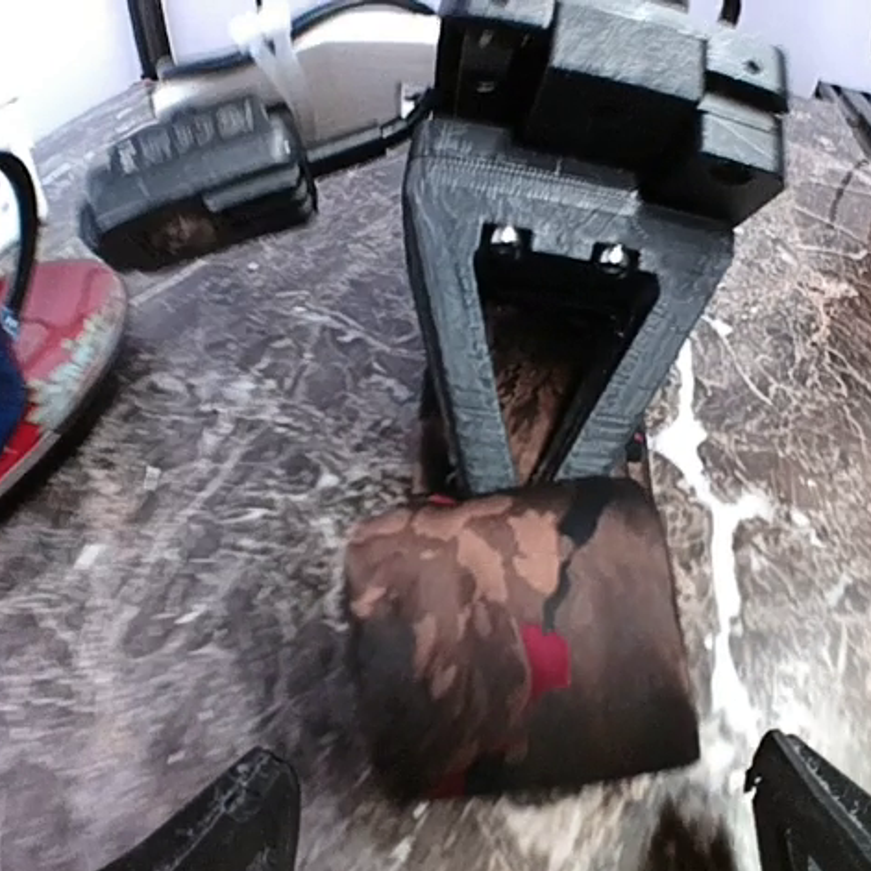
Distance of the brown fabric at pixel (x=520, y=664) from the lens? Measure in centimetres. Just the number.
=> 7.7
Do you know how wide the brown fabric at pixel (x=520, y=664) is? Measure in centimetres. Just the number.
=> 4.2
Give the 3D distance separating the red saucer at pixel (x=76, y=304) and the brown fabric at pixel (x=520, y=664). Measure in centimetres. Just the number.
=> 23.0
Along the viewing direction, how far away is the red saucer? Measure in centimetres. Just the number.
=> 20.5
